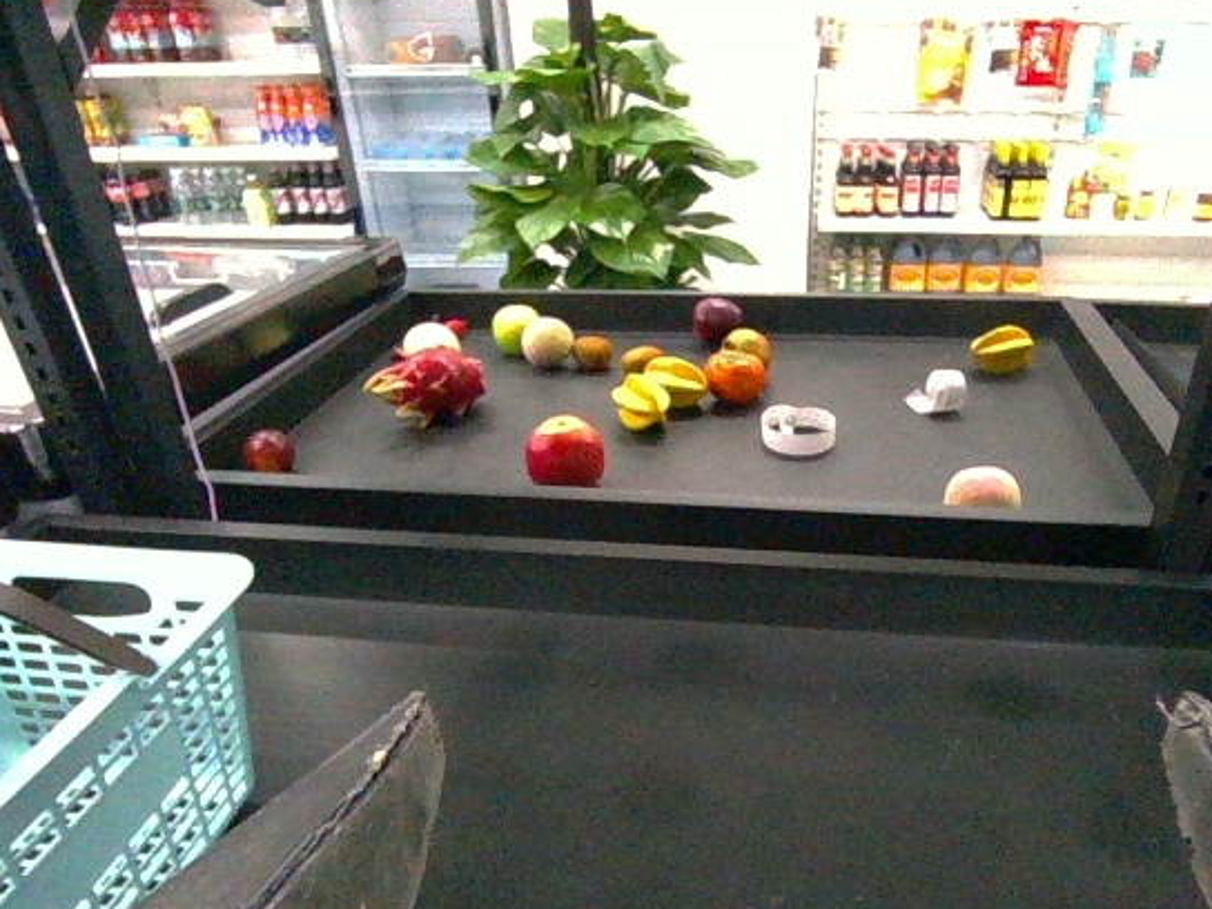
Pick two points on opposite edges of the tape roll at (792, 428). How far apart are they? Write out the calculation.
Physical size ~ 9.3 cm
Edges: (763, 431), (834, 431)
Apparent size = 834 - 763 = 71 px
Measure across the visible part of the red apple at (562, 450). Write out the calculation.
Physical size ~ 8.9 cm
Edges: (526, 450), (602, 450)
Apparent size = 602 - 526 = 76 px
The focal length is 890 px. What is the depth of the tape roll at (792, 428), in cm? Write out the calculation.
Distance from the camera = focal length * physical size / apparent size = 890 * 9.3 / 71 = 116.6 cm
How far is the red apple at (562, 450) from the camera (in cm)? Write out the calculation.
Distance from the camera = focal length * physical size / apparent size = 890 * 8.9 / 76 = 104.2 cm
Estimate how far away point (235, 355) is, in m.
1.193
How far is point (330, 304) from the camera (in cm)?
141.0
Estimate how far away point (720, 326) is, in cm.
147.1
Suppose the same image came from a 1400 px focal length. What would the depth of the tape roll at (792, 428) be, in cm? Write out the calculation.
Distance from the camera = focal length * physical size / apparent size = 1400 * 9.3 / 71 = 183.4 cm
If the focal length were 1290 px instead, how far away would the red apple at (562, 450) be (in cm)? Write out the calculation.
Distance from the camera = focal length * physical size / apparent size = 1290 * 8.9 / 76 = 151.1 cm
